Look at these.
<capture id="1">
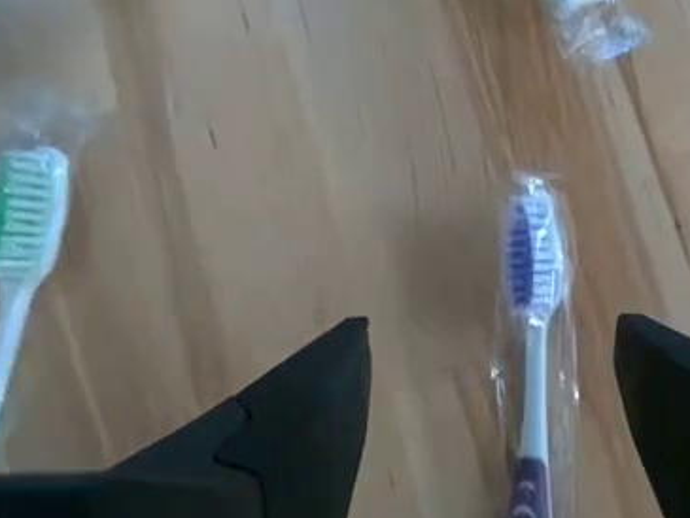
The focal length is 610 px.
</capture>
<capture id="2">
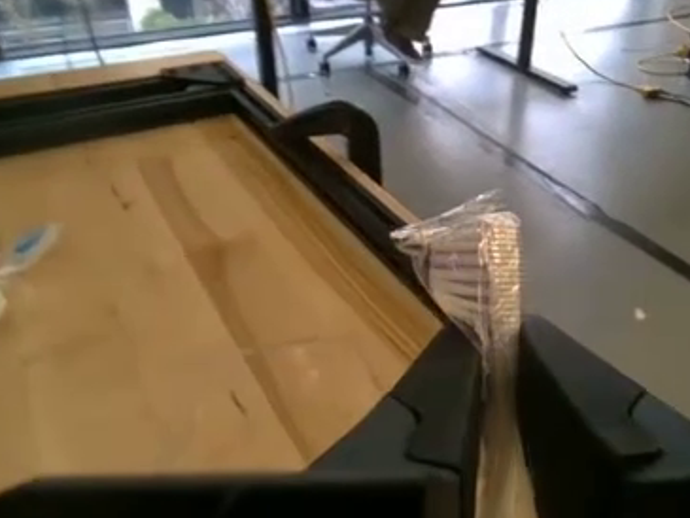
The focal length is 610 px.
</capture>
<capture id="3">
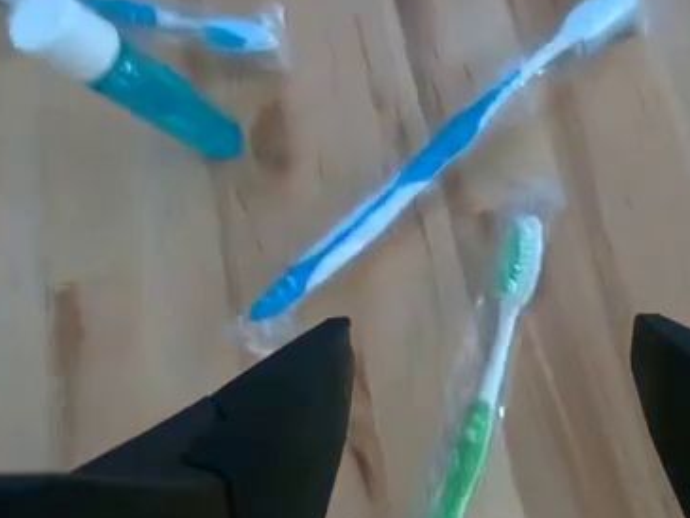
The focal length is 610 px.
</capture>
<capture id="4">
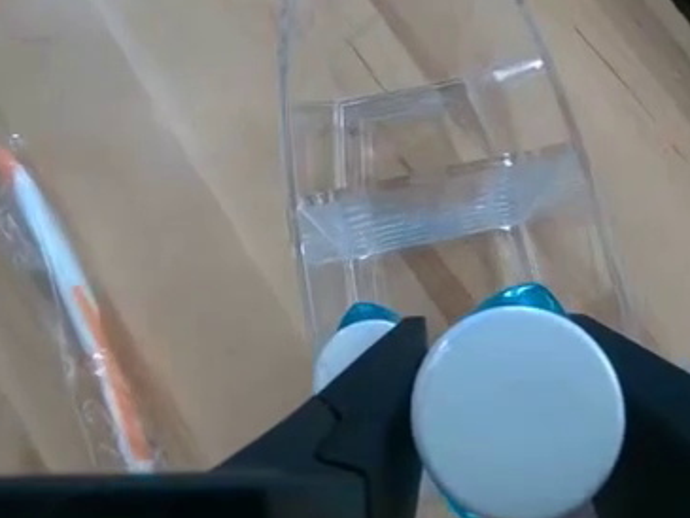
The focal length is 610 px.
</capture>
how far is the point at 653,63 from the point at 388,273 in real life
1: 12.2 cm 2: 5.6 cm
1
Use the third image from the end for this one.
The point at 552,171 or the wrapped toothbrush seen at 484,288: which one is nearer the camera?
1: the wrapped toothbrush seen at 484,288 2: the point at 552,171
1
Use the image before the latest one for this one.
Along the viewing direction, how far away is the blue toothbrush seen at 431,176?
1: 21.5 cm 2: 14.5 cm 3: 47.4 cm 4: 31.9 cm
1
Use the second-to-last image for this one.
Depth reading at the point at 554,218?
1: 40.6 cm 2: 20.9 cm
2
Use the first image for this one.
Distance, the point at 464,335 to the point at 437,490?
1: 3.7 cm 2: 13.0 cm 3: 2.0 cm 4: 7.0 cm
1
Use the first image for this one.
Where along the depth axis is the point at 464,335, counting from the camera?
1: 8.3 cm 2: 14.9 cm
2
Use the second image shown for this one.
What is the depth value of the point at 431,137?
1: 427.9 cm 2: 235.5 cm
2
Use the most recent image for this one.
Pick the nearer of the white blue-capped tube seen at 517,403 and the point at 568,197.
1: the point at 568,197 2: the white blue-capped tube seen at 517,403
2
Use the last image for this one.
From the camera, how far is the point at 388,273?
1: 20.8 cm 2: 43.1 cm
1
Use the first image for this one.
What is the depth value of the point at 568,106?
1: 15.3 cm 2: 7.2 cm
1
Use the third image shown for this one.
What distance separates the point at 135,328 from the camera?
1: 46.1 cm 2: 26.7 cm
2
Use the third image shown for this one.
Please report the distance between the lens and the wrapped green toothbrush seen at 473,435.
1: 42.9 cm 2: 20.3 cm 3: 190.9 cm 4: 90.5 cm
2
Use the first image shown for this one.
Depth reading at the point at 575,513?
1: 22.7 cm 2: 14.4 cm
2
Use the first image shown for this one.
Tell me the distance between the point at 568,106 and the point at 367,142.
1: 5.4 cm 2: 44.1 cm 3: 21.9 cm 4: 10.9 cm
1
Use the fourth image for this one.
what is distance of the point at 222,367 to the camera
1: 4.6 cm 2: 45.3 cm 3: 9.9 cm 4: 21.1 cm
4
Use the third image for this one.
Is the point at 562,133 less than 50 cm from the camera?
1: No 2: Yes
2
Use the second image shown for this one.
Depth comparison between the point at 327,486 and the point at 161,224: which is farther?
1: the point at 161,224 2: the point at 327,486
1
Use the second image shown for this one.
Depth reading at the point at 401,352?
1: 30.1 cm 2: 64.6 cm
1
